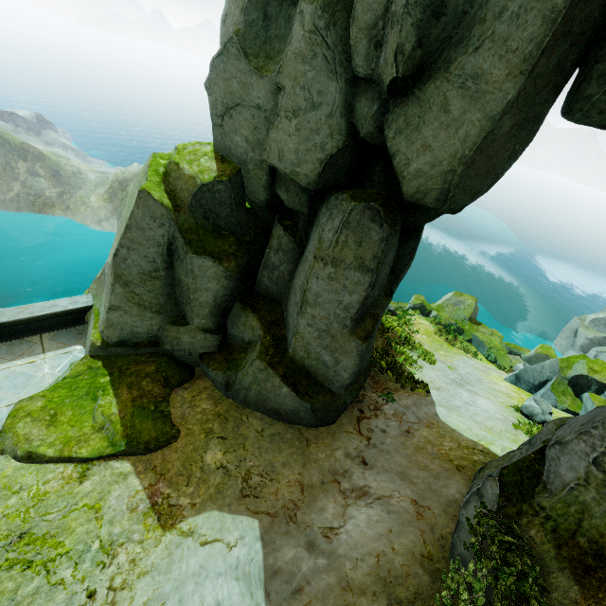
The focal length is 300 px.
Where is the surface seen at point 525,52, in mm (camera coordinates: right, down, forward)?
(3329, -3739, 4523)

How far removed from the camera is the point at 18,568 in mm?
5863

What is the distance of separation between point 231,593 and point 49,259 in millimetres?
37651

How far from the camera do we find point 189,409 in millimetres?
9164

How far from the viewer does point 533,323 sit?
5825cm

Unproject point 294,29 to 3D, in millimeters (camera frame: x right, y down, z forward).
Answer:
(-163, -5529, 6133)

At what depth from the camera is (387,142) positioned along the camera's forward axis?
20.3ft

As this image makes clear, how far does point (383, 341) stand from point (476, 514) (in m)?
9.34

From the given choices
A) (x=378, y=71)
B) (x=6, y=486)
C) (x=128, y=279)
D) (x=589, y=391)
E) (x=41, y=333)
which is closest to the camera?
(x=378, y=71)

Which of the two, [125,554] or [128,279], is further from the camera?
[128,279]

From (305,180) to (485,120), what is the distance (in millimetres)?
3918

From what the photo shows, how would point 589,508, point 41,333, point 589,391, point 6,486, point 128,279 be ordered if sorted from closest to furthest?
point 589,508 < point 6,486 < point 128,279 < point 41,333 < point 589,391

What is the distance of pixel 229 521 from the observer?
7227 mm

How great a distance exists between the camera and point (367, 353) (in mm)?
9320

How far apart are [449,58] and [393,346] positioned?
36.0 ft

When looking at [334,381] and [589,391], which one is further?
[589,391]

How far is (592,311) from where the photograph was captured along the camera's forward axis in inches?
2648

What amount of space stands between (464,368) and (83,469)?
56.3 ft

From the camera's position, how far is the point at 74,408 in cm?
828

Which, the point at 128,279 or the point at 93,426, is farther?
the point at 128,279

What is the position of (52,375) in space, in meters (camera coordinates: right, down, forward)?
(-7.97, 2.30, 9.64)

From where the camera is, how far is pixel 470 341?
74.5 feet

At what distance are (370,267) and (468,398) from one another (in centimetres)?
780
